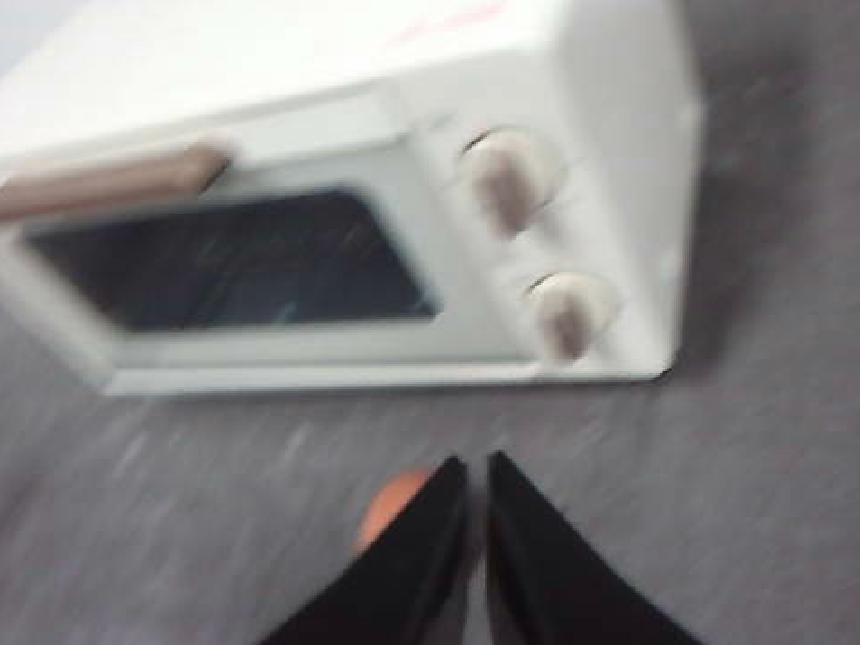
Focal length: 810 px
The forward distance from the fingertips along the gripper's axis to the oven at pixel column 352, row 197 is 224 mm.
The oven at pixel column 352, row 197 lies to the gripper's left.
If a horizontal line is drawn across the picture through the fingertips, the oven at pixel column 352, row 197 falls above it.
